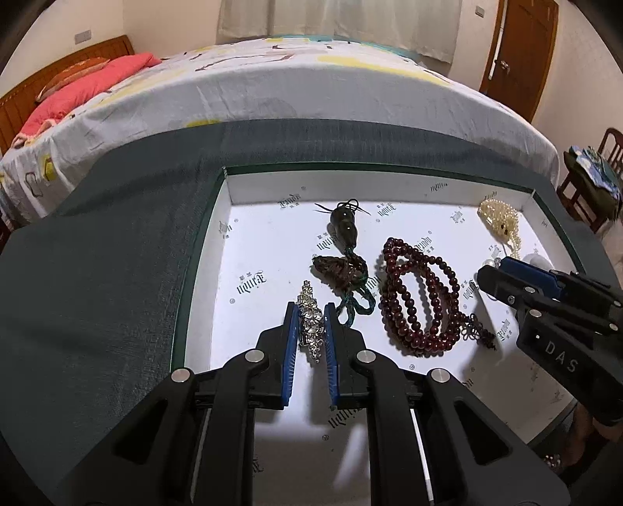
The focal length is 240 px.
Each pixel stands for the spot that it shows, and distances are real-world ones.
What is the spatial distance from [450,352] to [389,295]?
5.5 cm

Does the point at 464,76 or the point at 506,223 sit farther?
the point at 464,76

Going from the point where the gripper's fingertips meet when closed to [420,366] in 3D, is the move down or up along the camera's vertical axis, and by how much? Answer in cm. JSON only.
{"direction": "down", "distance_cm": 3.0}

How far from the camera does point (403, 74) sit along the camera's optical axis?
0.982 ft

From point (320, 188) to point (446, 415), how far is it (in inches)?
6.52

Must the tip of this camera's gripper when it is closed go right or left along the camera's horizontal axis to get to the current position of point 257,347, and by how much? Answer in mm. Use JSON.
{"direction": "left", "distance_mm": 21}

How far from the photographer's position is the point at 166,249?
0.157m

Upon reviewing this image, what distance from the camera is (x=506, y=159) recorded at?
34.4 centimetres

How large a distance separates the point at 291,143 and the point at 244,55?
494 millimetres

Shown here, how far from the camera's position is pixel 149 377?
3.96 inches

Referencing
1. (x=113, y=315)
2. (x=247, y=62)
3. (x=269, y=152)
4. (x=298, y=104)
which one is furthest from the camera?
(x=247, y=62)

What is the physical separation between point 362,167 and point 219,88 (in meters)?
0.314

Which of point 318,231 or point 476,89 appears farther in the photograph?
point 476,89

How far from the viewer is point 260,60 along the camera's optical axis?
0.367 meters

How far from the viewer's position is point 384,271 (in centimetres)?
15.2

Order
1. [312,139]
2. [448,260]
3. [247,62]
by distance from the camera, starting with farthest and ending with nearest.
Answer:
[247,62], [312,139], [448,260]

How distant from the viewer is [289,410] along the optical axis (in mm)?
100

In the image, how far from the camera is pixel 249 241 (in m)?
0.162

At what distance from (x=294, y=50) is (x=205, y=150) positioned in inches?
21.97

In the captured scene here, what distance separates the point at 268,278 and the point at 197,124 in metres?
0.346

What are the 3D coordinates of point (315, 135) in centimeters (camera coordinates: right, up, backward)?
(0.5, 15.2, -28.9)

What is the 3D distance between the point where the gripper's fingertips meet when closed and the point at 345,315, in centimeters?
1.9

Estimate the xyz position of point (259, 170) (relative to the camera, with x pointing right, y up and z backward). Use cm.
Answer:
(-3.8, 5.9, -16.5)

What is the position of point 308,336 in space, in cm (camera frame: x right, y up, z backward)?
(-0.2, -4.4, -11.9)

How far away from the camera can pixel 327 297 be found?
139 millimetres

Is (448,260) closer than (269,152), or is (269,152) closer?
(448,260)

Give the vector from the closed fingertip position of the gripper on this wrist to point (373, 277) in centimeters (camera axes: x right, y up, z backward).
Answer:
(3.9, 1.8, -1.8)
